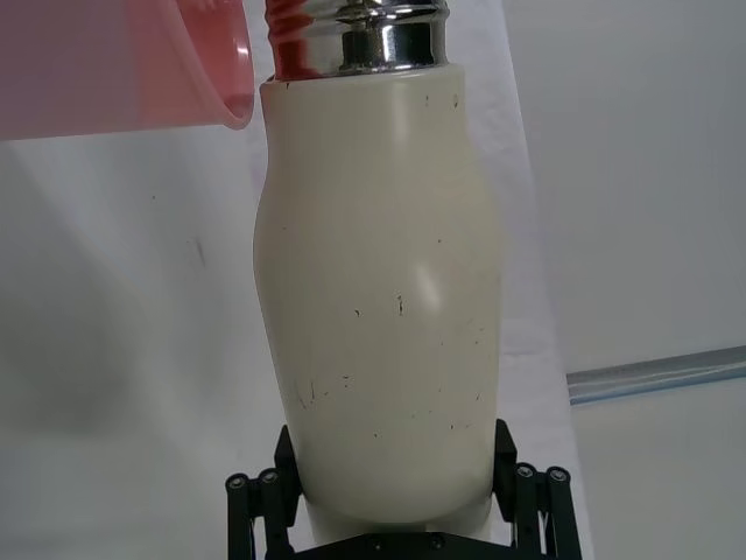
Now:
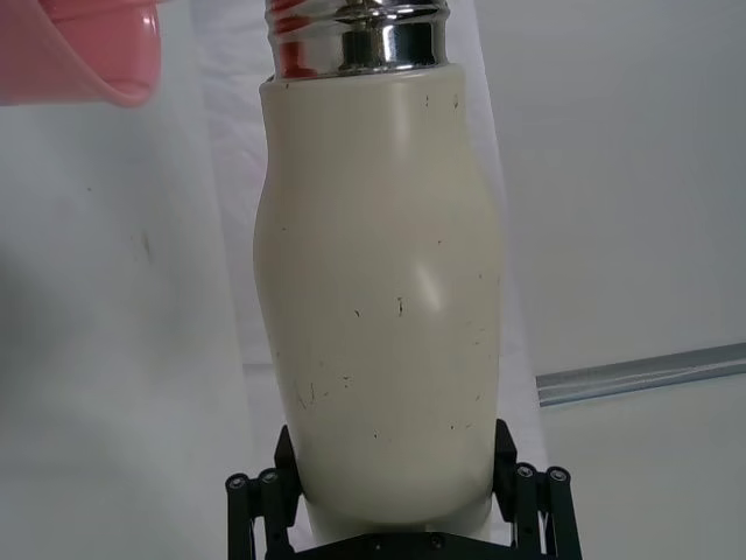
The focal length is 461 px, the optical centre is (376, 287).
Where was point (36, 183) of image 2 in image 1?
[113, 194]
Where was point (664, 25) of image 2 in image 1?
[694, 19]
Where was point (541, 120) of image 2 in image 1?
[568, 119]
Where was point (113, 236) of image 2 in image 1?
[173, 241]
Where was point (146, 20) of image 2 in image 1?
[240, 49]
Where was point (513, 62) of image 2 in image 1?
[539, 61]
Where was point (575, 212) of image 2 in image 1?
[602, 210]
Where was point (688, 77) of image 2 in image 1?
[718, 72]
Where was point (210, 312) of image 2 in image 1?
[252, 312]
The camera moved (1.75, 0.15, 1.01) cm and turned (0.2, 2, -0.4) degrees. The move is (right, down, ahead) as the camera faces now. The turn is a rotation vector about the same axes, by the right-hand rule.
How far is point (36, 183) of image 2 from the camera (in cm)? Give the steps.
Same point in image 1: (113, 194)
Lens distortion: small
With the camera's turn undone = (113, 194) rotated by (-0.2, -2, 0.4) degrees = (92, 192)
Disparity in x = 92 - 36 = 56 px
Pixels from centre = 92 - 376 = -284 px
Depth = (focal length * move right - pixels from centre * move ahead) / disparity = (461 * 1.75 - (-284) * 1.01) / 56 = (806.75 - (-286.84)) / 56 = 1093.59 / 56 = 19.5 cm
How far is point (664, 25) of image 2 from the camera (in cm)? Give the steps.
Same point in image 1: (694, 19)
Lens distortion: small
With the camera's turn undone = (694, 19) rotated by (-0.2, -2, 0.4) degrees = (672, 29)
Disparity in x = 672 - 664 = 8 px, too small to triangulate
Estimated depth: about 62.4 cm
